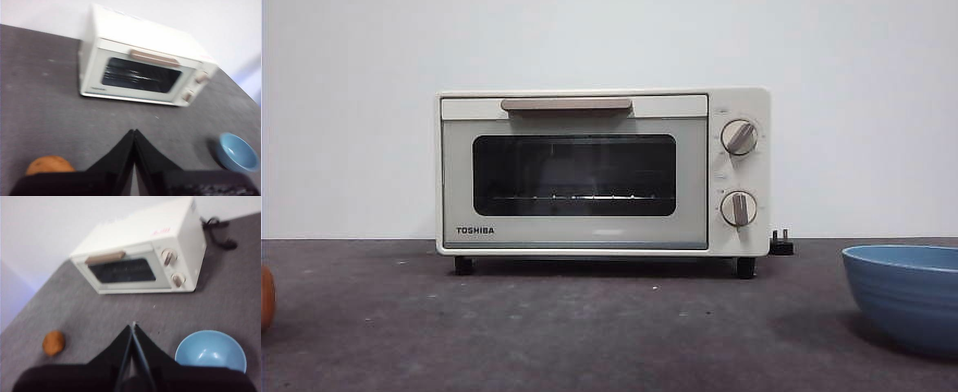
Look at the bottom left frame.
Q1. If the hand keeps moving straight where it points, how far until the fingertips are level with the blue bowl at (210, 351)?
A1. 19.6 cm.

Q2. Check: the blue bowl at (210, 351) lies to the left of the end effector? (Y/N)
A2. N.

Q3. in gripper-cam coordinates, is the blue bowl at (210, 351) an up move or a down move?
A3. Down.

